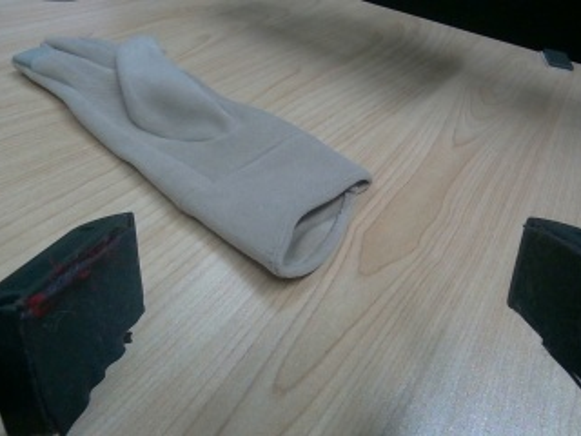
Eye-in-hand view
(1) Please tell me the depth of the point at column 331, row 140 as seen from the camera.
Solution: 23.3 centimetres
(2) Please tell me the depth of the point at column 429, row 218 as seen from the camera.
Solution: 18.9 centimetres
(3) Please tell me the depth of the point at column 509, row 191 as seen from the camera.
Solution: 21.3 centimetres
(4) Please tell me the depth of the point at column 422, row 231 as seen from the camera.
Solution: 18.2 centimetres
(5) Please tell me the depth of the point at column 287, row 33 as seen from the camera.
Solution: 35.8 centimetres
